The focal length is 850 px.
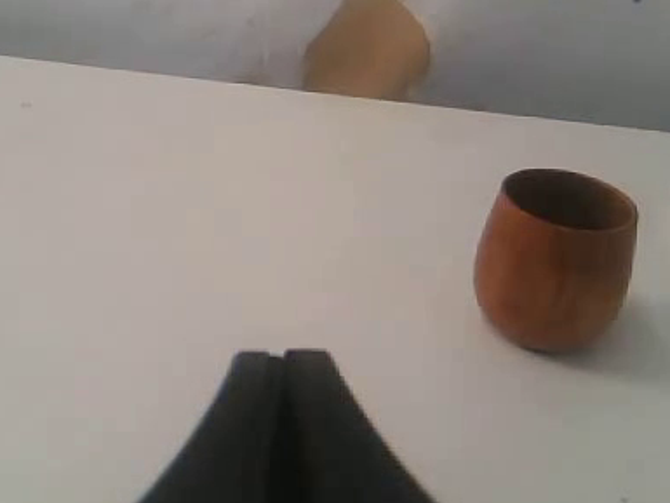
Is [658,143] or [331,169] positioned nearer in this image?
[331,169]

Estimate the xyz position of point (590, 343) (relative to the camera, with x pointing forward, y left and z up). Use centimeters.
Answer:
(47.0, -13.3, -4.7)

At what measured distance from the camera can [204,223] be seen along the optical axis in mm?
526

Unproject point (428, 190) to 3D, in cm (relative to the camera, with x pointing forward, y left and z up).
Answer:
(59.9, -6.5, 4.3)

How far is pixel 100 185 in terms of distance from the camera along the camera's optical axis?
0.55 metres

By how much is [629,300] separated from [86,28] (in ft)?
1.63

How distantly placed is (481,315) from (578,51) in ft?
1.14

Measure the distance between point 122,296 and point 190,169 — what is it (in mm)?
155

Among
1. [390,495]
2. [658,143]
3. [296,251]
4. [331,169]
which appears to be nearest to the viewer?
[390,495]

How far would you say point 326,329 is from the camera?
17.74 inches

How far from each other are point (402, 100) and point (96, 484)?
0.51 m

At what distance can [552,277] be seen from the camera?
42.3cm

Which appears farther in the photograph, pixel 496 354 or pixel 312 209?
pixel 312 209

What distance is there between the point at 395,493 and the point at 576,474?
32.8cm

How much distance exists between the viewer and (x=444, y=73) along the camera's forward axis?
0.75 m

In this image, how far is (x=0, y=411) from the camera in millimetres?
372

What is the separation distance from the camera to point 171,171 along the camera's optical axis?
0.58 m

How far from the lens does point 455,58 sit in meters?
0.74

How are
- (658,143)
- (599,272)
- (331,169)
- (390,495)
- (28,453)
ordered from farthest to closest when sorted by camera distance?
(658,143) > (331,169) > (599,272) > (28,453) > (390,495)

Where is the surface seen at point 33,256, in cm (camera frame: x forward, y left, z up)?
(47.2, 16.9, -0.3)

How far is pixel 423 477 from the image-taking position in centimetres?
37.4

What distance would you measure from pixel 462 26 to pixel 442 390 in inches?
15.59
